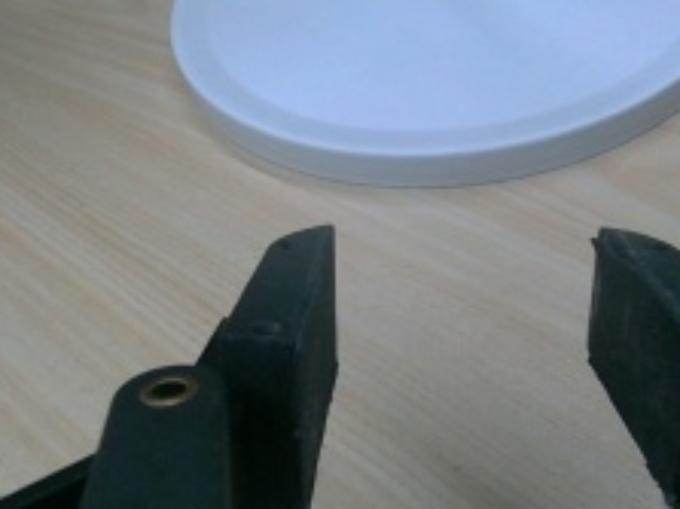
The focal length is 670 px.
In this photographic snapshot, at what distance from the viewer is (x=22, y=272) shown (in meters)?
0.202

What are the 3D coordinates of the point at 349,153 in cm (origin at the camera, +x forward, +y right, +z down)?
(18.9, 0.3, -2.9)

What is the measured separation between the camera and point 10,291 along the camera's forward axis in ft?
0.651

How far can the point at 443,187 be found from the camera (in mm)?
188

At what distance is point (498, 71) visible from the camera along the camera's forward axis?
19.9cm

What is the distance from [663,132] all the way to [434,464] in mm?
118

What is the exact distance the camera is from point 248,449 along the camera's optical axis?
76 millimetres

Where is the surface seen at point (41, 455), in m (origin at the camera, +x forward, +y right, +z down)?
(0.163, -0.069, 0.047)

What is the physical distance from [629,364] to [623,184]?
0.104 metres

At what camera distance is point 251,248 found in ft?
0.622

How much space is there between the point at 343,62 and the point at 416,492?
139 millimetres

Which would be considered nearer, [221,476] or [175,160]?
[221,476]

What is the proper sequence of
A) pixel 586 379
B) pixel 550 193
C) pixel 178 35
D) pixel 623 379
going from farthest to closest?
pixel 178 35 → pixel 550 193 → pixel 586 379 → pixel 623 379

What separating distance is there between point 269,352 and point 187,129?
0.558 feet

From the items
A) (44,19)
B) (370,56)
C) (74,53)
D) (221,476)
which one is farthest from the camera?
(44,19)

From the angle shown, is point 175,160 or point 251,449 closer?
point 251,449

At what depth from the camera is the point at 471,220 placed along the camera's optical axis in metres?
0.178

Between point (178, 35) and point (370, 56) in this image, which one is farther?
point (178, 35)

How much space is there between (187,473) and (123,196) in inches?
6.58

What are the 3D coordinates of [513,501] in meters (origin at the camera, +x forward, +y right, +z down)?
(0.132, 0.035, 0.050)

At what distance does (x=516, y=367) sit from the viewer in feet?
0.491

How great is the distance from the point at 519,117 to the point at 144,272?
0.114m

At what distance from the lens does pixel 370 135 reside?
0.627 feet
